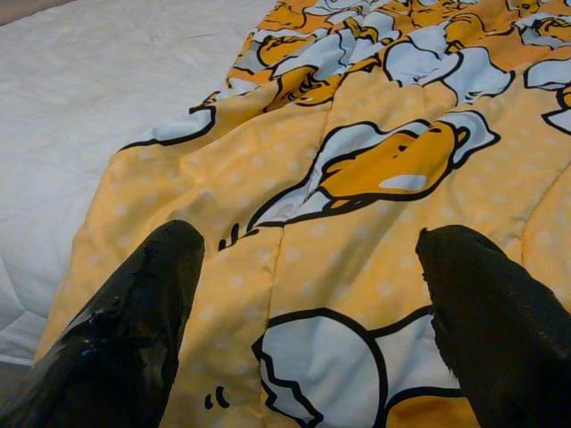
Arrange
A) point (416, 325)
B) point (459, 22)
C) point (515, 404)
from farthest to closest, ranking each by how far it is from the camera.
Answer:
point (459, 22) > point (416, 325) > point (515, 404)

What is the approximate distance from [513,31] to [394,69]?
0.232m

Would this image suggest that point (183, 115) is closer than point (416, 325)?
No

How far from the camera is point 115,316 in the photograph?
0.061 metres

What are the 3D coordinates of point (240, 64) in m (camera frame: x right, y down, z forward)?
(-0.068, -0.226, 0.550)

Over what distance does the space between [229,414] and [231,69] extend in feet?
1.475

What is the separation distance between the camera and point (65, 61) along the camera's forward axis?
0.659 m

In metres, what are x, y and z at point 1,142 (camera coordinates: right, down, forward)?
(-0.347, -0.086, 0.440)

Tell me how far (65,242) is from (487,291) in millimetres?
346

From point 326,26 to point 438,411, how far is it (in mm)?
635

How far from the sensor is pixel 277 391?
0.256 meters

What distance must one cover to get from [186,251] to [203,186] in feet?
0.715

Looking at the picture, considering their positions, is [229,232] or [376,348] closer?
[376,348]

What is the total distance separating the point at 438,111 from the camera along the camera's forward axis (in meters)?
0.389

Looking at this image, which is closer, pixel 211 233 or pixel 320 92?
pixel 211 233

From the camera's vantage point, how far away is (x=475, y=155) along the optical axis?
0.326 meters

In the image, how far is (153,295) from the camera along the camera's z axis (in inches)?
2.73

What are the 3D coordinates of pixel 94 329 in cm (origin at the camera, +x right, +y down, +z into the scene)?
(-3.1, 1.9, 5.9)

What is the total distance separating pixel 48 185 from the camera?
1.215 feet

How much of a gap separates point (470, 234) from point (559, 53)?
0.559 metres

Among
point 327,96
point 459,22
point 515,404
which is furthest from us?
point 459,22

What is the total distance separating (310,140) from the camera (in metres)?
0.348

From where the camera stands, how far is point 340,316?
9.65 inches
